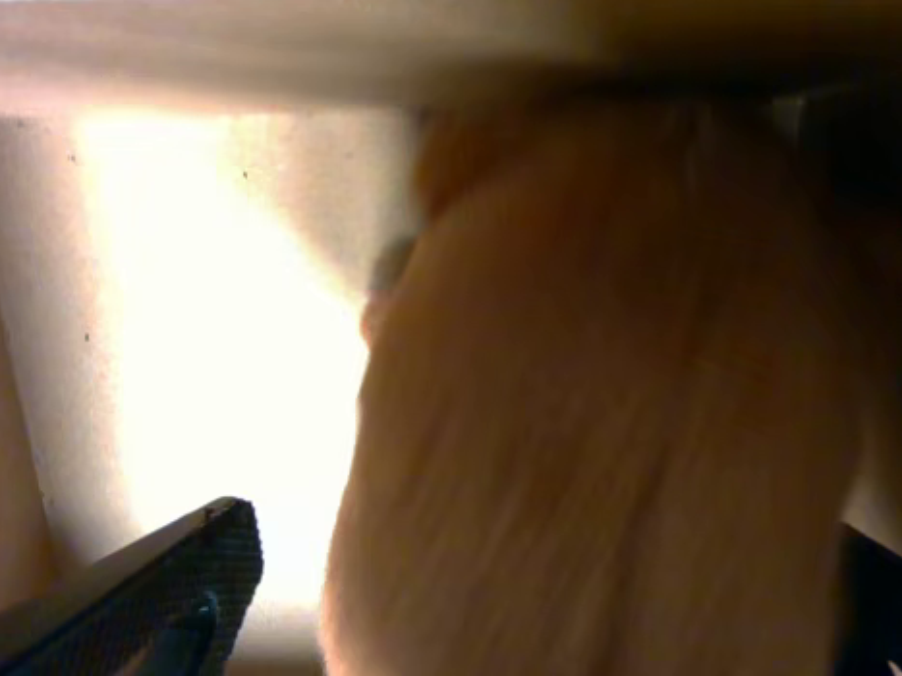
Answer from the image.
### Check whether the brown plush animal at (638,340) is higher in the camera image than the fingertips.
yes

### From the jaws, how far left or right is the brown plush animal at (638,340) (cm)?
right by 1.5

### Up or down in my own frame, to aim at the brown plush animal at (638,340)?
up

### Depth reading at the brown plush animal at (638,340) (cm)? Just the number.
7.8

